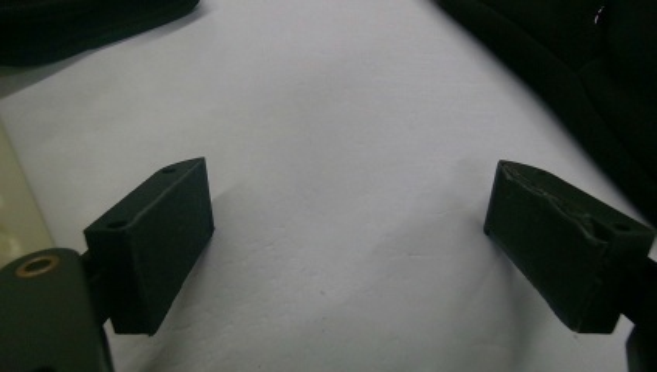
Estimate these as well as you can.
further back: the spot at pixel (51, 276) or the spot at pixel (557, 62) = the spot at pixel (557, 62)
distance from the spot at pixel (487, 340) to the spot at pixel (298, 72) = 10.5 cm
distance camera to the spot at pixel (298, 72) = 12.5 cm
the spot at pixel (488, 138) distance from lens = 11.3 cm
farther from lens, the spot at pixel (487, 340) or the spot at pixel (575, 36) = the spot at pixel (575, 36)
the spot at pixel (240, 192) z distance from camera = 10.4 cm
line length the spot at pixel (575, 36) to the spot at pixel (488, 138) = 5.4 cm
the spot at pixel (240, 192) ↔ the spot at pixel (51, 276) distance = 5.3 cm
